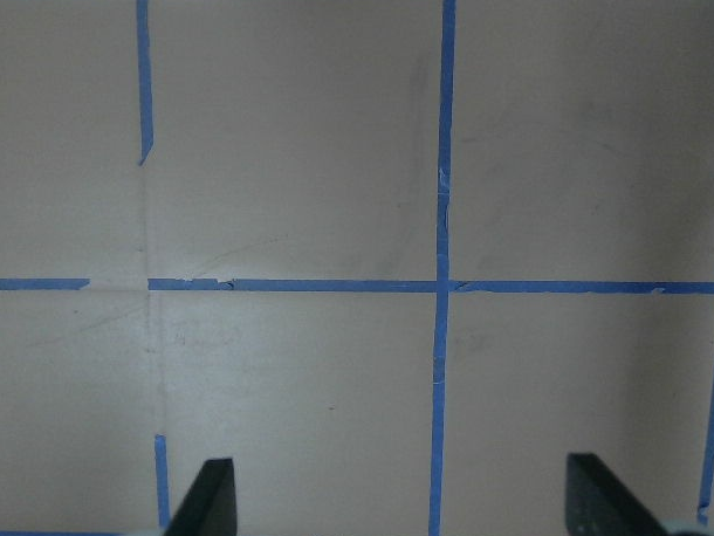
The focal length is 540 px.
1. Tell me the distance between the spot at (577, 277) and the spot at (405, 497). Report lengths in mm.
244
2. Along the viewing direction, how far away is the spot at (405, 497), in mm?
486
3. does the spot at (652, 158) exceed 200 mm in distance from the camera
yes
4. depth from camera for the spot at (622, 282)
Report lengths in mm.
452
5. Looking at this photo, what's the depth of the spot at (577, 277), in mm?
452
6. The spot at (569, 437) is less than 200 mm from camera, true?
no
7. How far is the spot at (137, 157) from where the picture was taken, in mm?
448
